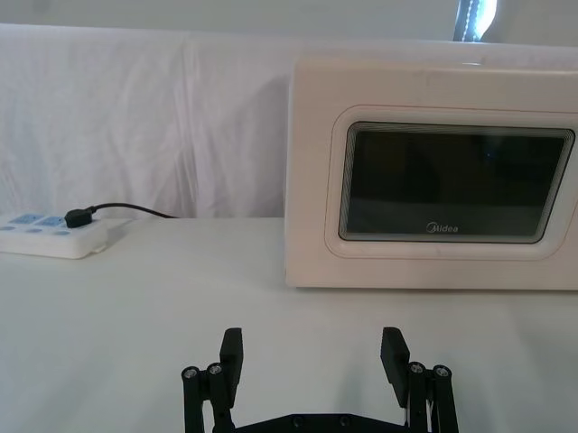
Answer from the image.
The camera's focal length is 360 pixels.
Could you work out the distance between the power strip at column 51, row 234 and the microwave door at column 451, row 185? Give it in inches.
Around 19.6 in, point to point.

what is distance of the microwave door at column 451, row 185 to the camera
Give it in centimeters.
Its depth is about 36.7 cm.

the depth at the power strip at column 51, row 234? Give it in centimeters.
47.1 cm or so.

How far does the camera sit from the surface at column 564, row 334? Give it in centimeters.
Roughly 35.2 cm.

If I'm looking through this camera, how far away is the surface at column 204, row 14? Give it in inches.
It's 30.4 in away.

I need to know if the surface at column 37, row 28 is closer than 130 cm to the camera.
Yes

